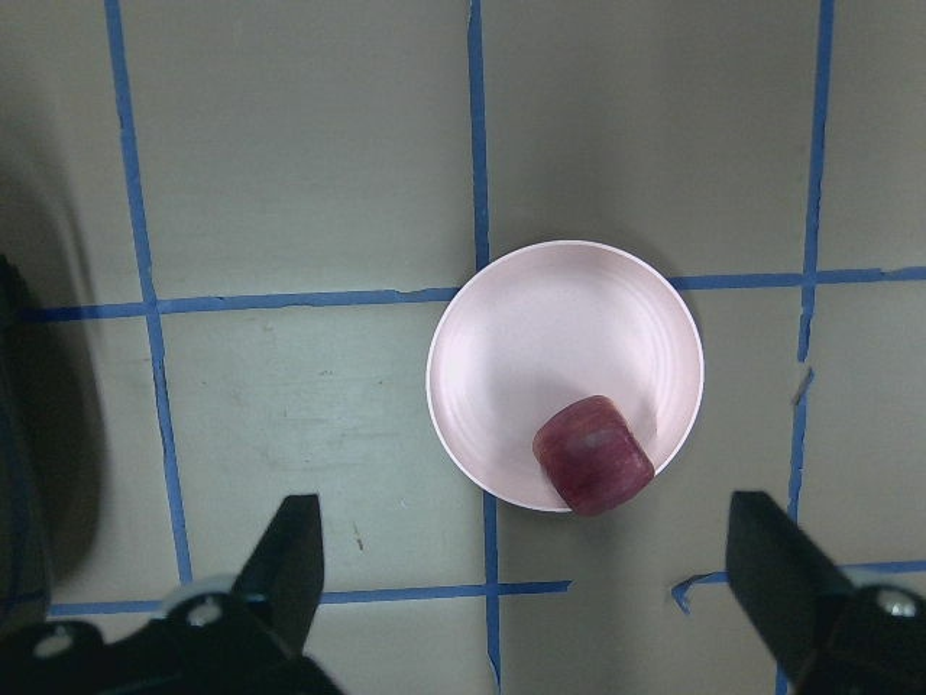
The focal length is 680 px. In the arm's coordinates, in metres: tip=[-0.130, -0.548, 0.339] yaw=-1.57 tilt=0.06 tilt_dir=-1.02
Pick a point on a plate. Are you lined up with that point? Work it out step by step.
Plate: at (565, 322)
Spot straight below the gripper: (478, 318)
Gap right in the image ≈ 0.062 m
Gap up in the image ≈ -0.004 m
Image right, in the arm's axes = (cos(yaw), sin(yaw)) = (cos(-1.57), sin(-1.57)) = (0.001, -1.000)
Image up, in the arm's axes = (-sin(yaw), cos(yaw)) = (1.000, 0.001)
Move = gap right × image right + gap up × image up = 0.062 × (0.001, -1.000) + (-0.004) × (1.000, 0.001) = (-0.004, -0.062) m
Target = tip + move = (-0.130, -0.548) + (-0.004, -0.062) = (-0.134, -0.610) m
Length of the move = √((-0.004)² + (-0.062)²) = 0.062 m
Lined up (within 0.02 m)? 0.062 ≥ 0.02, so no
